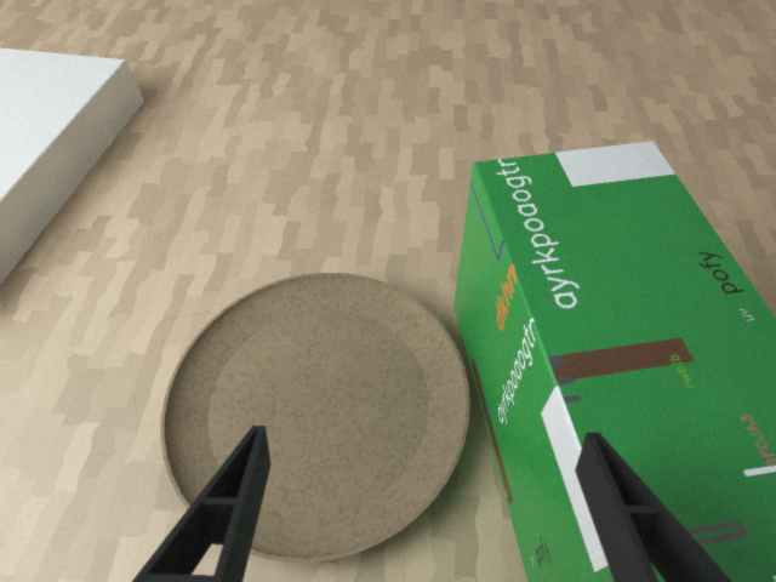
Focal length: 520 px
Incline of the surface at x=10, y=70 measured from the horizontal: 0 deg
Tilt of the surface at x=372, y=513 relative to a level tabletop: 21 deg
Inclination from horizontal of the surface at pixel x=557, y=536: 90 deg
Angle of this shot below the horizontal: 54 deg
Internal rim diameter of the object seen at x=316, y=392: 148 mm
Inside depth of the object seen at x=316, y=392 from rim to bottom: 10 mm
